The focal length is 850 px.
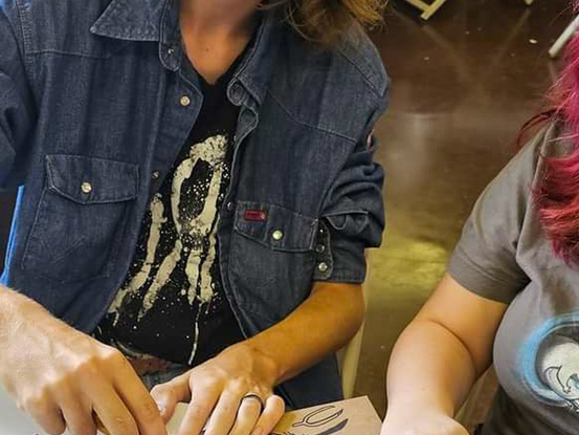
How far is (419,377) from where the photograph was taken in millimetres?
1061

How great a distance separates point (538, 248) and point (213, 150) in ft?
1.71

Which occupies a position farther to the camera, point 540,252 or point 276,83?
point 276,83

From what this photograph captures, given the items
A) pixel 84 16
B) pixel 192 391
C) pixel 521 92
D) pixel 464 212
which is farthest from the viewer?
pixel 521 92

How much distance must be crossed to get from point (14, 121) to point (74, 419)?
0.52 metres

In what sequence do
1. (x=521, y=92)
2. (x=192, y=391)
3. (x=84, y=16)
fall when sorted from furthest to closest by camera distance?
(x=521, y=92)
(x=84, y=16)
(x=192, y=391)

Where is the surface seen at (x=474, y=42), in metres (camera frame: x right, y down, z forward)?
(0.98, -0.93, 4.43)

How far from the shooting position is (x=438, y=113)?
3744mm

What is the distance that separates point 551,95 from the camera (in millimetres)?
1181

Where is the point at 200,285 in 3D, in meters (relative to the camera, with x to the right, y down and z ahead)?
(-0.14, 0.11, 1.35)

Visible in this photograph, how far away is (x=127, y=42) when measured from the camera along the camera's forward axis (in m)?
1.27

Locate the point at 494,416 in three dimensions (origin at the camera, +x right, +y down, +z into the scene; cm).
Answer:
(30, 29, 126)

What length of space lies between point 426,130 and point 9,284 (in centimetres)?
254

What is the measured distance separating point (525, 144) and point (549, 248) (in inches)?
7.4

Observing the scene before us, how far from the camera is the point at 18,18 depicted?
123 cm

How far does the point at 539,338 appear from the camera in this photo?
1079mm

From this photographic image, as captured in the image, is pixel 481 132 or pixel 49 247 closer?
pixel 49 247

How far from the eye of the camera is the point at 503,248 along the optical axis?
1.14m

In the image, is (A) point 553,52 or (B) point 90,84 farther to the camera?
(A) point 553,52

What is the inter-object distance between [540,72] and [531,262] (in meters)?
3.21

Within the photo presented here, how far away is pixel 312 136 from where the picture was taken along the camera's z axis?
52.3 inches

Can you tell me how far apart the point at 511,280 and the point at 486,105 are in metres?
2.77

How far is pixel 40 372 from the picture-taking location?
92 centimetres
